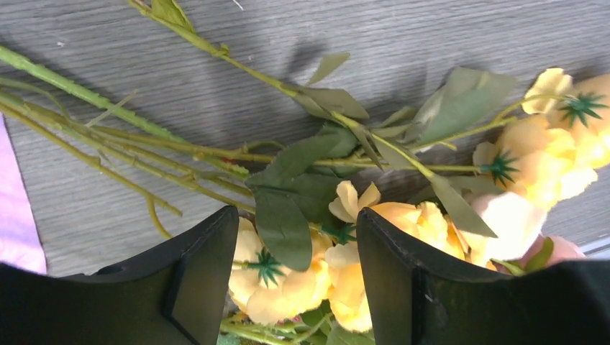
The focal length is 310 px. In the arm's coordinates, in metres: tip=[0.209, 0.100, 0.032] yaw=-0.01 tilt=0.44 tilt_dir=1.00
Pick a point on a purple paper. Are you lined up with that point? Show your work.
Purple paper: at (21, 253)
Where the gripper would land: (294, 214)
Offset right in the image ≈ -0.131 m
Offset up in the image ≈ -0.018 m
Image right, in the arm's axes = (cos(yaw), sin(yaw)) = (cos(-0.01), sin(-0.01)) = (1.000, -0.010)
Image up, in the arm's axes = (-sin(yaw), cos(yaw)) = (0.010, 1.000)
Move = offset right · image right + offset up · image up = -0.131 · (1.000, -0.010) + (-0.018) · (0.010, 1.000) = (-0.131, -0.017) m
Goal = tip + move = (0.209, 0.100) + (-0.131, -0.017) = (0.078, 0.083) m
Distance to move = √((-0.131)² + (-0.017)²) = 0.132 m
Lined up (within 0.02 m)? 0.132 ≥ 0.02, so no
